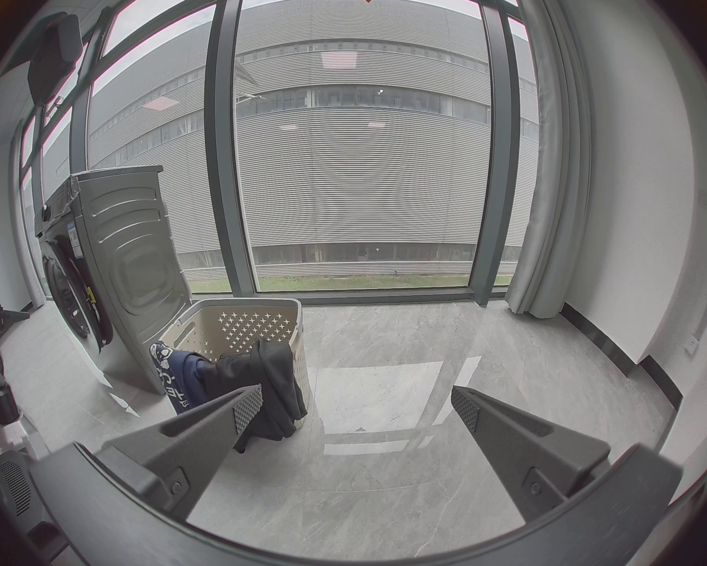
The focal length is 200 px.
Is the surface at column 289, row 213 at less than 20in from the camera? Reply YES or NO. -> NO.
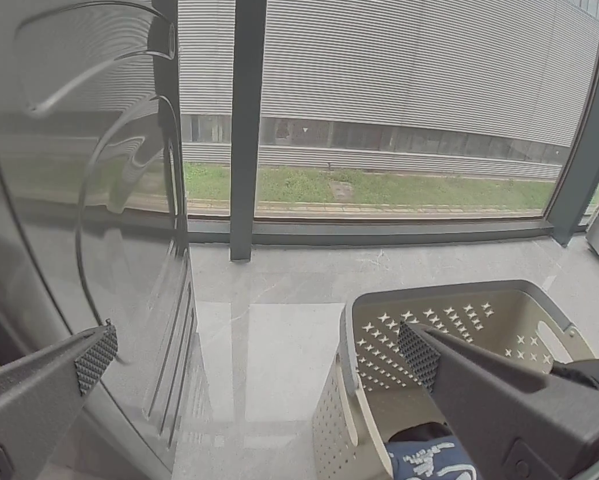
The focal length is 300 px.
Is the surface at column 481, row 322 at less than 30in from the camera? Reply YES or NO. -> YES.
